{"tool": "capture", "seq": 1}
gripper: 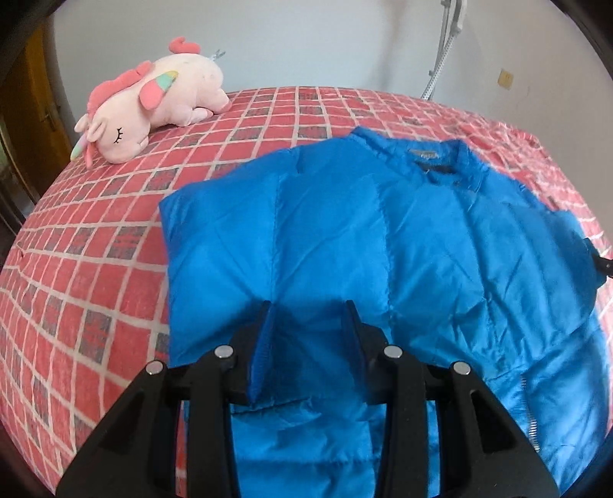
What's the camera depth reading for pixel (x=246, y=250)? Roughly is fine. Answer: 128 mm
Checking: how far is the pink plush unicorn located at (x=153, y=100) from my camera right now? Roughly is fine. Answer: 253 mm
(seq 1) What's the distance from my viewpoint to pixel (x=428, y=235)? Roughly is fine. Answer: 136 mm
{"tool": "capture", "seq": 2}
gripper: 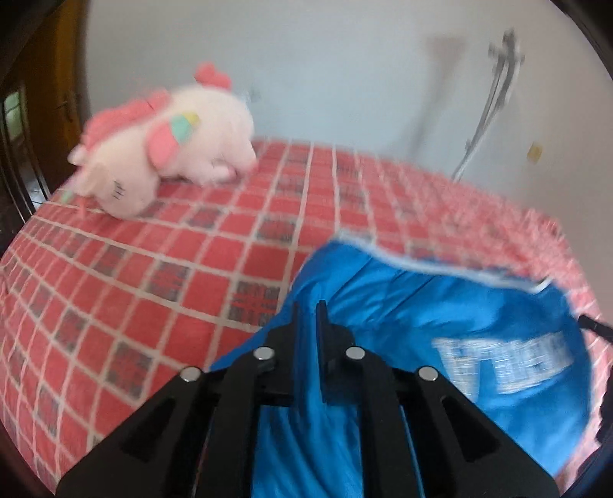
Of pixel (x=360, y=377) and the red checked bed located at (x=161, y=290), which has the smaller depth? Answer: pixel (x=360, y=377)
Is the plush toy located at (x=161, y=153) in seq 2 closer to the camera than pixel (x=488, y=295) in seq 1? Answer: no
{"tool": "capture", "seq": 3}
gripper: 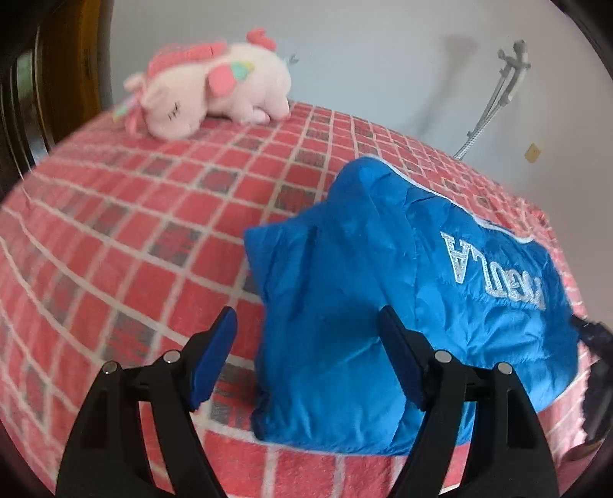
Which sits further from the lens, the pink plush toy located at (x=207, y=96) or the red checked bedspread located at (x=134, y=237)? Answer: the pink plush toy
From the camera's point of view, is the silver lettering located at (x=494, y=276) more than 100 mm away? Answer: yes
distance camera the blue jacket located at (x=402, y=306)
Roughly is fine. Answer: 135 mm
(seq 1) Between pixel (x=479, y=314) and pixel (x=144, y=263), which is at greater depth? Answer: pixel (x=144, y=263)
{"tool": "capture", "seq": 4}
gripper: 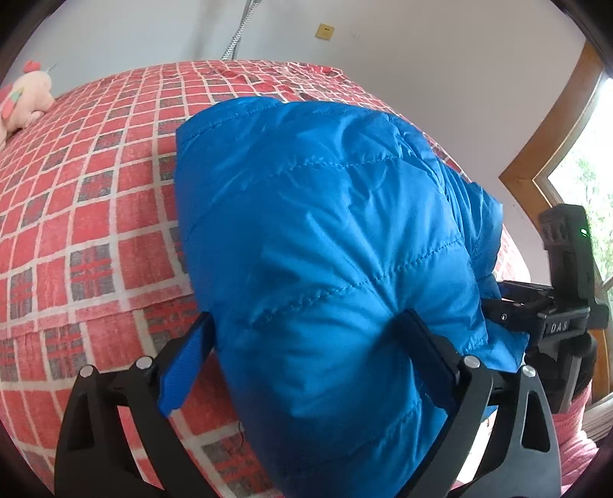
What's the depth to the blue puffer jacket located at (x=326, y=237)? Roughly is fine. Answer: 102 mm
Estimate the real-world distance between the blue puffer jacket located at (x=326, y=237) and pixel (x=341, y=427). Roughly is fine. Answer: 83 mm
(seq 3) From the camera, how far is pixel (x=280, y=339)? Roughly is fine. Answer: 121 mm
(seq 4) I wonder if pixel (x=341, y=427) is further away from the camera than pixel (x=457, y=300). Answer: no
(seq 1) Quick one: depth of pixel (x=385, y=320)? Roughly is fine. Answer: 117 mm
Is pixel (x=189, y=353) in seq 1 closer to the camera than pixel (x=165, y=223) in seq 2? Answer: yes
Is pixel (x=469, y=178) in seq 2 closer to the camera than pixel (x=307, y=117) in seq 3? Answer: no
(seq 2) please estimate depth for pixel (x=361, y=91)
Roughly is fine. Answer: 727 mm
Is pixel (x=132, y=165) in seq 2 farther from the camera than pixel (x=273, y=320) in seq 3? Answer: yes
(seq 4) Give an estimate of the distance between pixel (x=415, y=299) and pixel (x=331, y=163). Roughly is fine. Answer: 86 mm
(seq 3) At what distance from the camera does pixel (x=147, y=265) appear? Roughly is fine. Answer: 172 mm
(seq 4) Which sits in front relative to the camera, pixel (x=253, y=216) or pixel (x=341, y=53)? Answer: pixel (x=253, y=216)
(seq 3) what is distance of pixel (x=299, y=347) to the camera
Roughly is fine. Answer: 117 mm
